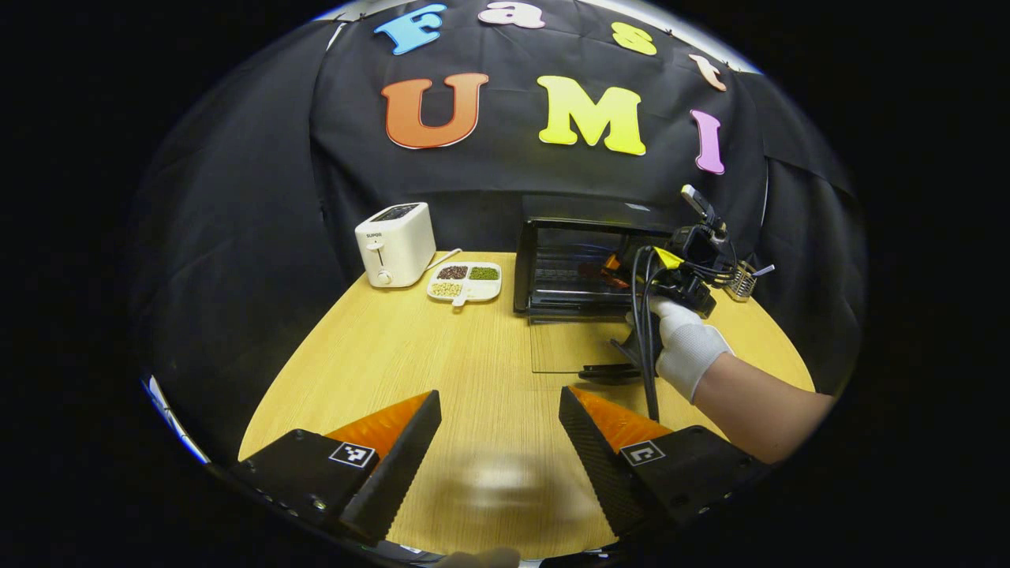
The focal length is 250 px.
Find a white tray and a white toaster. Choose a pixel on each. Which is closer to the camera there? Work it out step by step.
White tray: pixel (478, 290), depth ≈ 49.0 cm
White toaster: pixel (394, 235), depth ≈ 43.6 cm
Comparison: 43.6 < 49.0
Closer to the camera: white toaster
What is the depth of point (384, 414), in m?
0.108
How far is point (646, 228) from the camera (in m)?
0.334
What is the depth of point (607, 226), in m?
0.333
